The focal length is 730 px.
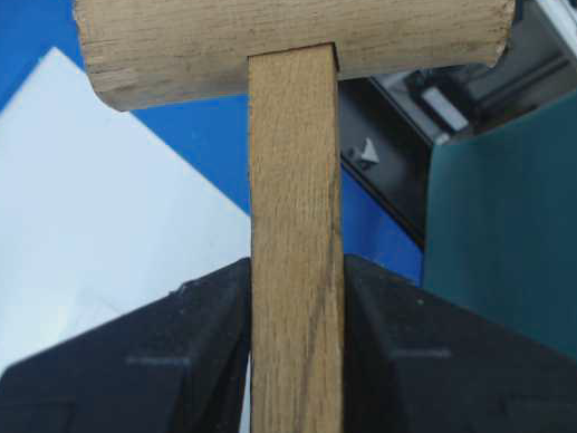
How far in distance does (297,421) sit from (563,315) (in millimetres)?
390

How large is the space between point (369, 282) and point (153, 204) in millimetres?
339

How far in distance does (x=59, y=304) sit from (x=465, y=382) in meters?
0.315

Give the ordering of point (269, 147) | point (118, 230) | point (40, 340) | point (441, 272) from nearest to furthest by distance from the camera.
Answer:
point (269, 147)
point (40, 340)
point (118, 230)
point (441, 272)

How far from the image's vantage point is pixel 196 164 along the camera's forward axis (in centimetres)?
49.1

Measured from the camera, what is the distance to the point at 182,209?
0.461 metres

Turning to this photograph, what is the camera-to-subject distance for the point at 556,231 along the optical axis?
20.48 inches

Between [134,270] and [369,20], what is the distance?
29.4 cm

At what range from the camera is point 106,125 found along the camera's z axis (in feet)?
1.457

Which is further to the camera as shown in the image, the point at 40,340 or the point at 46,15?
the point at 46,15

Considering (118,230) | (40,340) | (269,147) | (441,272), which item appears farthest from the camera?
(441,272)

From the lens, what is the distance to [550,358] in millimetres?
86

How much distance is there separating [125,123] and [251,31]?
32.2 centimetres

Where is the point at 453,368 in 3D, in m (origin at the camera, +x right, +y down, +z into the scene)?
(0.019, 0.018, 0.083)

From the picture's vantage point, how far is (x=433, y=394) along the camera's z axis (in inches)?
3.06

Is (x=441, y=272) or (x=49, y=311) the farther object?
(x=441, y=272)

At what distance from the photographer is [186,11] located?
0.150 metres

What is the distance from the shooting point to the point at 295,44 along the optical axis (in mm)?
149

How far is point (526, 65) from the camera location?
189.8 cm

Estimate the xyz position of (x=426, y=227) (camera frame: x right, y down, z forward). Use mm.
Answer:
(120, 9, 627)

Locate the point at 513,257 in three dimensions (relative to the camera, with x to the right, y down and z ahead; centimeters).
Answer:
(16.8, 3.0, 53.5)

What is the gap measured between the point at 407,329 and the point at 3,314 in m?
0.289

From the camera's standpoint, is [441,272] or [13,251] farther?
[441,272]
